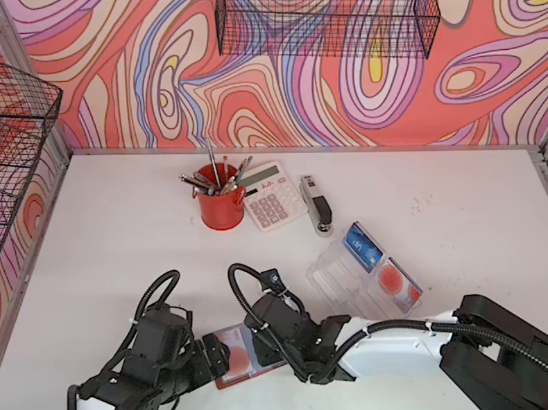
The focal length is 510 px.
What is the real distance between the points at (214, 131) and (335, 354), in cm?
74.1
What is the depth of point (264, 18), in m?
1.03
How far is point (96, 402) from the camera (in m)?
0.58
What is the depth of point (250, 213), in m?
1.10
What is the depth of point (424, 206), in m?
1.14
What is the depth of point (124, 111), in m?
1.20
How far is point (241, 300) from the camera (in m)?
0.70
